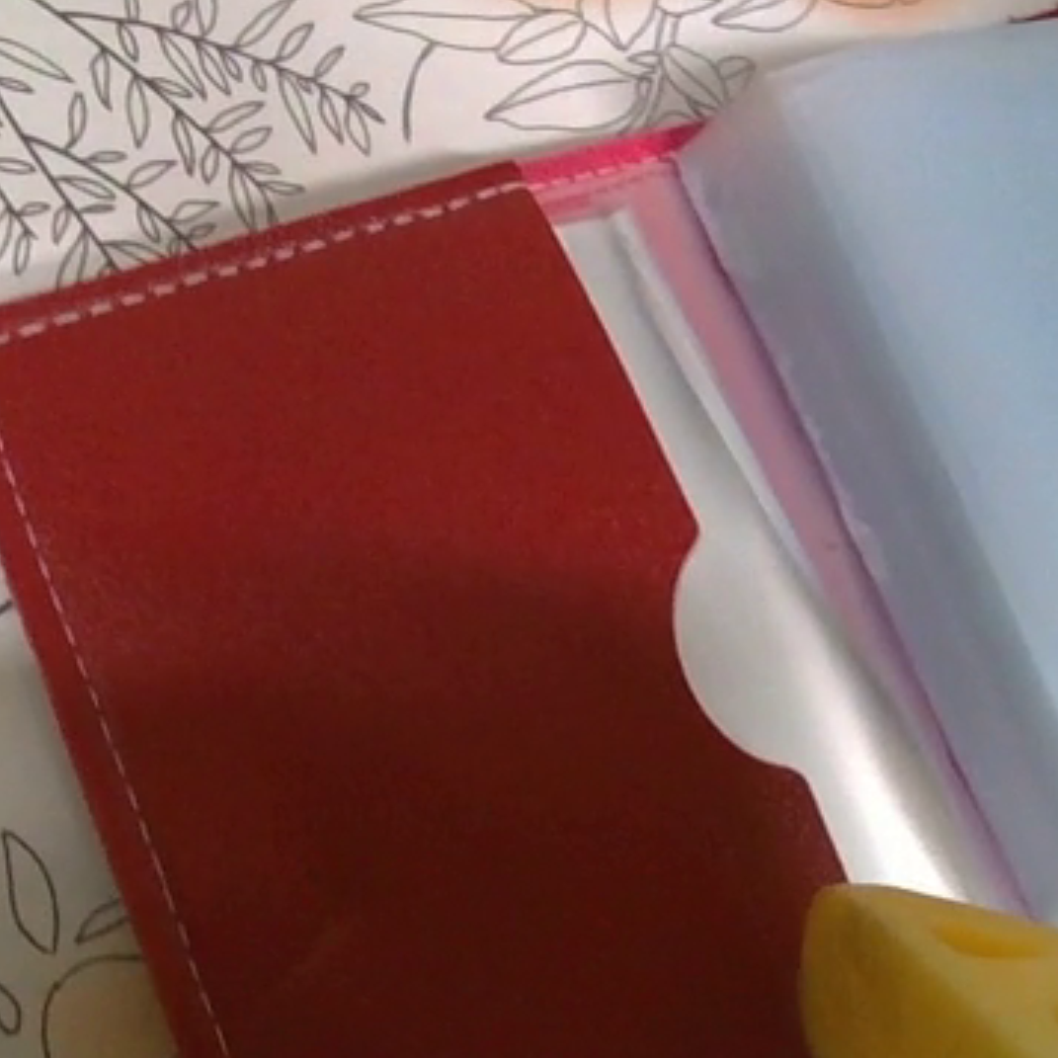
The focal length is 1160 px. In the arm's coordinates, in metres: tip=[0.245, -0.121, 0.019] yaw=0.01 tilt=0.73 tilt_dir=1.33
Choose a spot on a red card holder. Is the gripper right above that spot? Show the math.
Red card holder: at (339, 520)
Going straight down, the gripper lands at: (381, 943)
Offset right in the picture ≈ -0.004 m
Offset up in the picture ≈ 0.035 m
Picture right, in the arm's axes = (cos(yaw), sin(yaw)) = (cos(0.01), sin(0.01)) = (1.000, 0.010)
Picture up, in the arm's axes = (-sin(yaw), cos(yaw)) = (-0.010, 1.000)
Move = offset right · picture right + offset up · picture up = -0.004 · (1.000, 0.010) + 0.035 · (-0.010, 1.000) = (-0.004, 0.035) m
Goal = tip + move = (0.245, -0.121) + (-0.004, 0.035) = (0.241, -0.086) m
Length of the move = √((-0.004)² + 0.035²) = 0.035 m
Lined up (within 0.02 m)? 0.035 ≥ 0.02, so no
